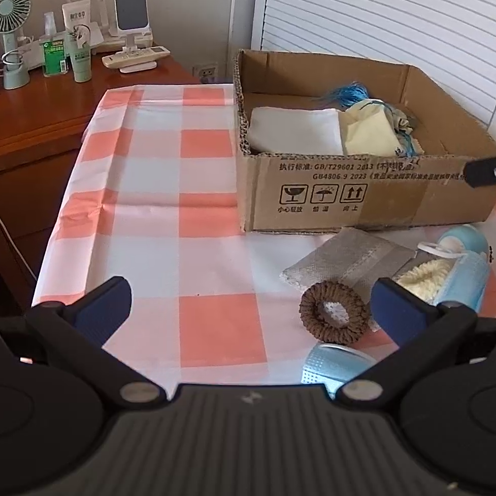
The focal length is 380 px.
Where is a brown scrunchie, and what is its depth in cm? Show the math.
Location: (327, 291)
Endpoints: (312, 334), (355, 291)
Span in the image = sqrt((355 - 312)**2 + (334 - 291)**2) = 61 px
Actual span ~ 4.0 cm
Distance from the camera = focal length * actual span / span in the image = 380 * 4.0 / 61 = 24.9 cm
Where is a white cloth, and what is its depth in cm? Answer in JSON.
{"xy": [276, 130], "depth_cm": 38.7}
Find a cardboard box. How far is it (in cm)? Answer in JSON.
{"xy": [285, 192], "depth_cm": 28.5}
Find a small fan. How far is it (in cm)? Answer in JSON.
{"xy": [5, 7], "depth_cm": 54.3}
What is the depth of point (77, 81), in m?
0.643
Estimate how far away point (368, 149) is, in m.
0.372
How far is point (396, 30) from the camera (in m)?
0.663
